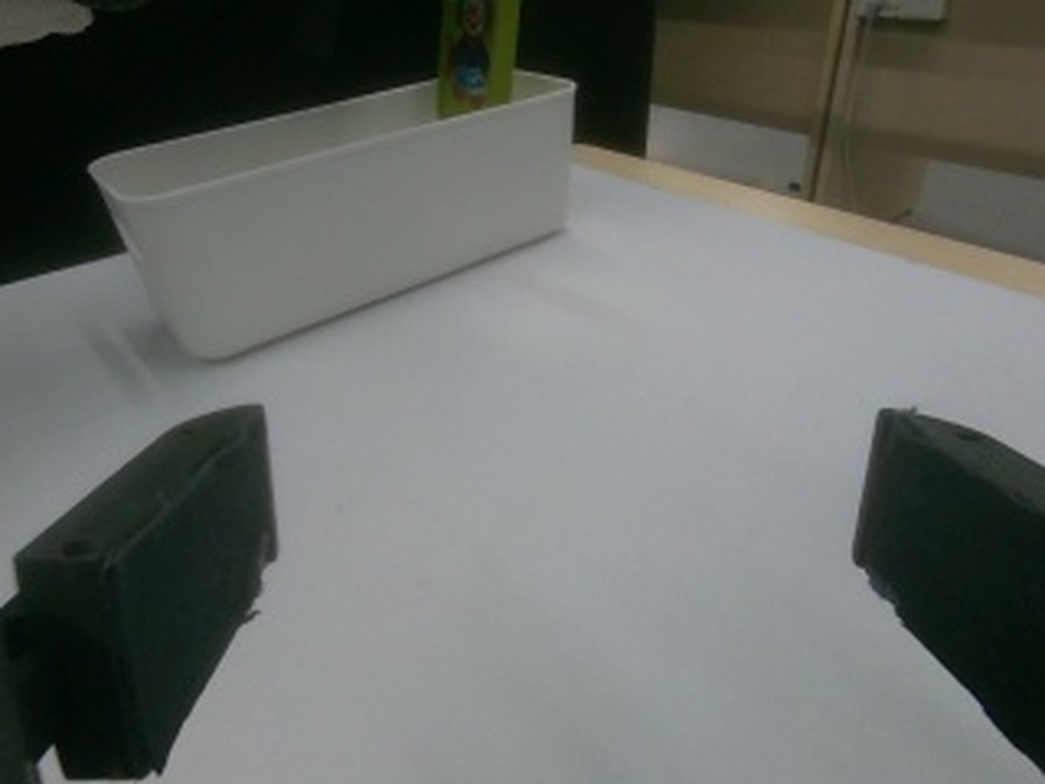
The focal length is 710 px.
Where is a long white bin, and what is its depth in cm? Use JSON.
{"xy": [295, 213], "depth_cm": 35.9}
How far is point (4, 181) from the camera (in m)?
0.697
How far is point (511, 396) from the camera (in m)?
0.335
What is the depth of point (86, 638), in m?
0.062
